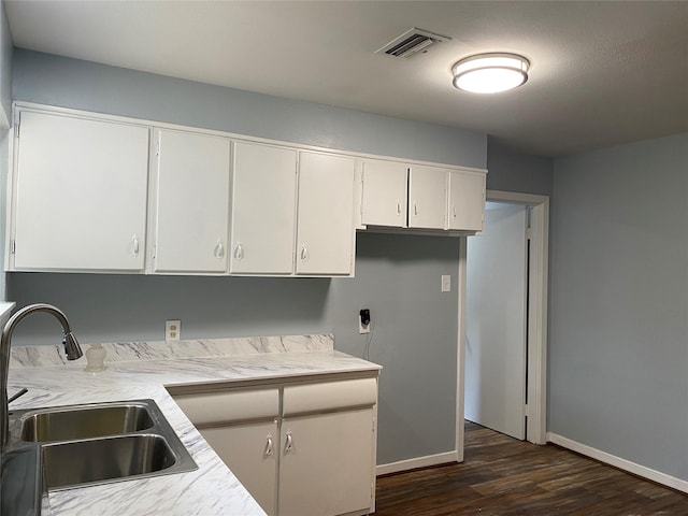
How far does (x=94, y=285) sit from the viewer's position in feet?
9.06

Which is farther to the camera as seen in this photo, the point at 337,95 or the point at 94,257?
the point at 337,95

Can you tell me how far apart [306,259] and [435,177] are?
1.07 m

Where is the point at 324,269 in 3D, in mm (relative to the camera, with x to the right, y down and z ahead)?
(-117, 66, 3070)

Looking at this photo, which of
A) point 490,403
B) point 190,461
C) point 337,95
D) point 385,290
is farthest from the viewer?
point 490,403

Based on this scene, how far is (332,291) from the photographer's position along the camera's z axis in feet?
11.3

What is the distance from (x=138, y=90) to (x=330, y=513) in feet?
8.05

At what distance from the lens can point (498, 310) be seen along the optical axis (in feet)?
15.6

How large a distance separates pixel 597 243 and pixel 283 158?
105 inches

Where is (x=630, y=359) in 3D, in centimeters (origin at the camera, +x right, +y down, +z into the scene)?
(210, 75, 384)

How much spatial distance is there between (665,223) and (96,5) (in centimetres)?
368

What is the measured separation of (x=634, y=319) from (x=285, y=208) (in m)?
2.71

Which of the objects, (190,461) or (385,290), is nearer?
(190,461)

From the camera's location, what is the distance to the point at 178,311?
2.96 meters

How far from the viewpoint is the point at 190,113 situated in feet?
9.26

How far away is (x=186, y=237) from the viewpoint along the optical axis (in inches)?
106

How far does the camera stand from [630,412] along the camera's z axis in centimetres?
382

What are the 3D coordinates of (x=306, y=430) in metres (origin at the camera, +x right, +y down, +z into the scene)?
(-0.20, 0.91, 2.75)

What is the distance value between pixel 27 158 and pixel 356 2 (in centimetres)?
163

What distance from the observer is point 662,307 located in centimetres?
364

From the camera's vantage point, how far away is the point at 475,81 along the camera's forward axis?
2498 mm

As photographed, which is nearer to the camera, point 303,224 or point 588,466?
point 303,224

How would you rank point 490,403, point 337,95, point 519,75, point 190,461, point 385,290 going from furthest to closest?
point 490,403
point 385,290
point 337,95
point 519,75
point 190,461
